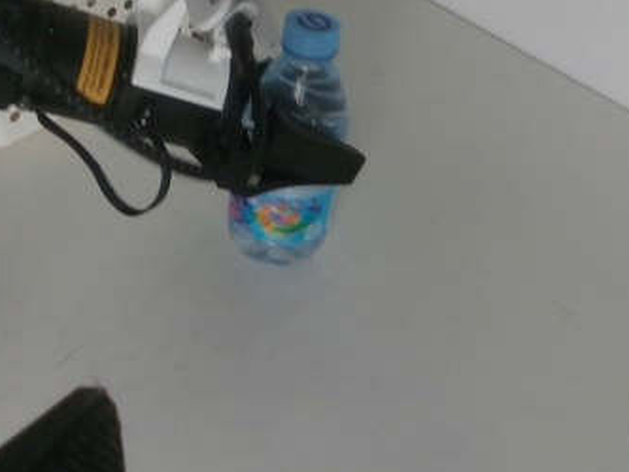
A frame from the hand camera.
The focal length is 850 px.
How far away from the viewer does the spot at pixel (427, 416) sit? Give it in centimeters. 49.4 centimeters
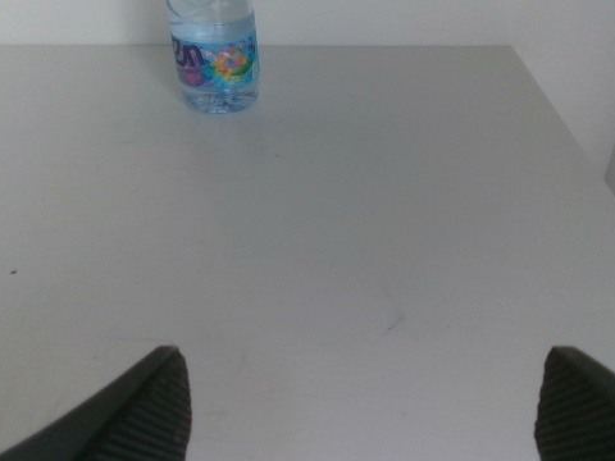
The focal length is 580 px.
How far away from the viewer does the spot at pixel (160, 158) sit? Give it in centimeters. 43.1 centimeters
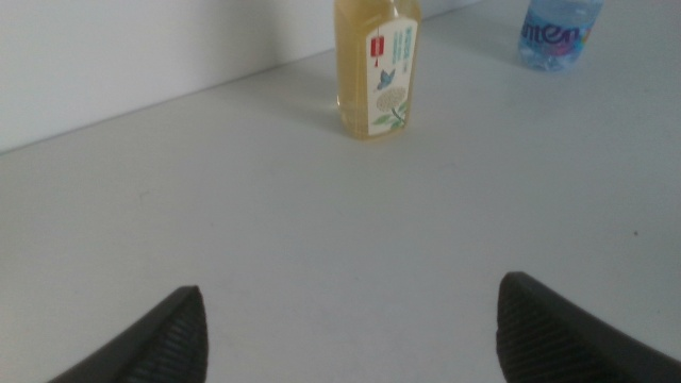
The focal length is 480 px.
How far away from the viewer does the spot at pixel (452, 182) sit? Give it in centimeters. 41.7 centimeters
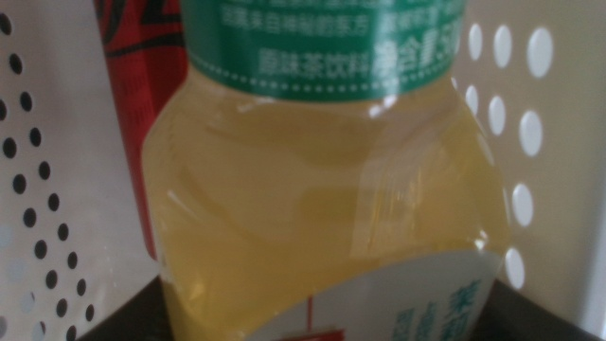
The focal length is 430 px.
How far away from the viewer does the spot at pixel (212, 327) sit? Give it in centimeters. 11.3 centimeters
